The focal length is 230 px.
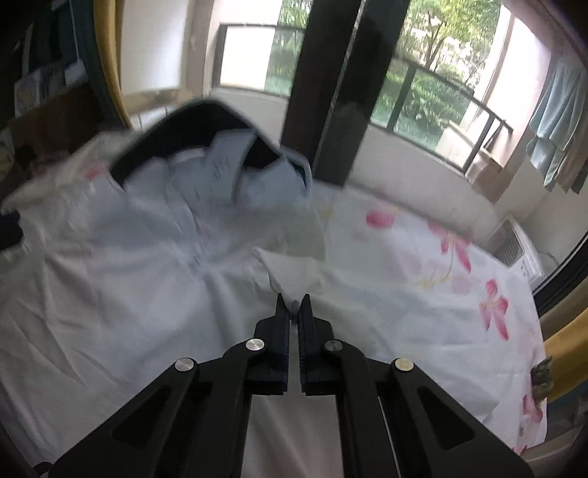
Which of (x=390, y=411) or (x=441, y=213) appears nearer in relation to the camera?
(x=390, y=411)

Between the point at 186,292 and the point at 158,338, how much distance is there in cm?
5.0

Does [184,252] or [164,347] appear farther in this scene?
[184,252]

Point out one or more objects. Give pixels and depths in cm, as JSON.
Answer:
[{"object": "bed sheet", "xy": [459, 294], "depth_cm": 23.5}]

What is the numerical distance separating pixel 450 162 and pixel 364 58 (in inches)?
67.66

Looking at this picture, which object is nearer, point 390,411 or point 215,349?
point 390,411

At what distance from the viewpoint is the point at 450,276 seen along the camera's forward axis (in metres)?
0.255

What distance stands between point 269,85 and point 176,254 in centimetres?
178.1

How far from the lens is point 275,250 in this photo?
0.227 metres

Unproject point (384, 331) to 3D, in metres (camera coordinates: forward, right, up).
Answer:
(0.191, 0.087, -0.083)

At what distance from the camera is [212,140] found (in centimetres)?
26.8

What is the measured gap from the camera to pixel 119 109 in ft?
0.979

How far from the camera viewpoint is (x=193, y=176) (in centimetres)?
25.5

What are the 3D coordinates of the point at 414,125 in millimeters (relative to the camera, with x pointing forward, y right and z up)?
(1364, 921, 898)

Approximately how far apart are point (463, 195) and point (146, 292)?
2012mm

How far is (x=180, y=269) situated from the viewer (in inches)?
7.74

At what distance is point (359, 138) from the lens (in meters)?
0.334

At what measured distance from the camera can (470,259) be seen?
0.286 m
